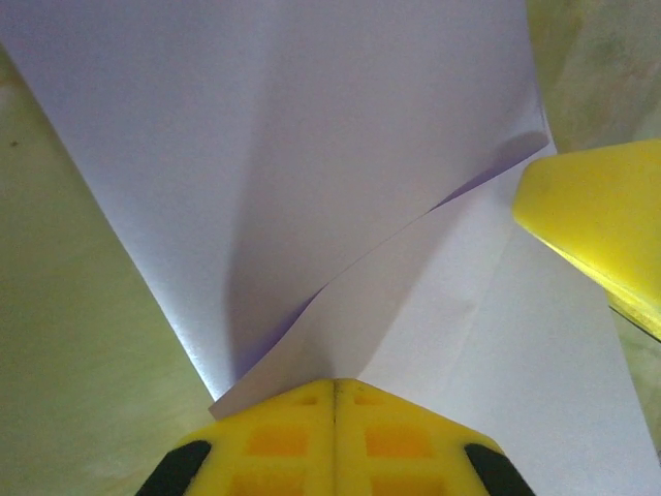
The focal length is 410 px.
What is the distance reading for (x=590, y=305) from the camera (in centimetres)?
15.0

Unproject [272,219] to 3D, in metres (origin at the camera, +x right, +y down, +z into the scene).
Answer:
(-0.011, -0.005, 0.075)

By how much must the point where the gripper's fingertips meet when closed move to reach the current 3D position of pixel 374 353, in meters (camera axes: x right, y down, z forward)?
(0.009, -0.004, 0.002)

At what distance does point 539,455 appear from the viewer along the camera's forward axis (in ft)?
0.523

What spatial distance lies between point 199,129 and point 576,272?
13.3cm

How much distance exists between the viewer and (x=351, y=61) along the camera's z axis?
75 millimetres

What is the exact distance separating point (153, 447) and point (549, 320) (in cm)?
12.4

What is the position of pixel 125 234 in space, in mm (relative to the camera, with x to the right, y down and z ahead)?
(-32, -2, 62)

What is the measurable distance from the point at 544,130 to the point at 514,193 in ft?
0.064

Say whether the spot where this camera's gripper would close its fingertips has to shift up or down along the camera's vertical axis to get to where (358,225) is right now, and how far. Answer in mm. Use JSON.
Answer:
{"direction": "up", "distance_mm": 34}

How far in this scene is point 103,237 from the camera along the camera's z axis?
0.061 m

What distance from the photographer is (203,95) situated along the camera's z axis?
0.063 metres

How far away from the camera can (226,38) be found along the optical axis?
0.205 feet

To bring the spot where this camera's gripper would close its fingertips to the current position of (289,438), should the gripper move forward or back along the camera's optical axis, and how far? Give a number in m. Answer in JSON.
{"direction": "back", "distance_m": 0.024}

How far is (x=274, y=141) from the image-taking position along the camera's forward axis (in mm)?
71

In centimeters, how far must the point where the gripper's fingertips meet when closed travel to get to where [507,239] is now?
6.1

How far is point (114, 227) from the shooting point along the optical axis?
0.061 m

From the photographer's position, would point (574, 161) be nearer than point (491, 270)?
Yes

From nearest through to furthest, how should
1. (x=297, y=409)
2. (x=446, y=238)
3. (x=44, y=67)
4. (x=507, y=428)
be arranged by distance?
(x=44, y=67), (x=297, y=409), (x=446, y=238), (x=507, y=428)

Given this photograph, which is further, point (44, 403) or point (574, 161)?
point (574, 161)

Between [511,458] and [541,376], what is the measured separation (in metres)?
0.033

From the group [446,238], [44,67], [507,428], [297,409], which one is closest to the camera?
[44,67]

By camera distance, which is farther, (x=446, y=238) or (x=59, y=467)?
(x=446, y=238)

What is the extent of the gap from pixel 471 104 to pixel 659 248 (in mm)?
48

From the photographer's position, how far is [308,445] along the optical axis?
0.064 m

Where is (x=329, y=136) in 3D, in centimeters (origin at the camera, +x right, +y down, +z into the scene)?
(0.0, -2.1, 7.7)
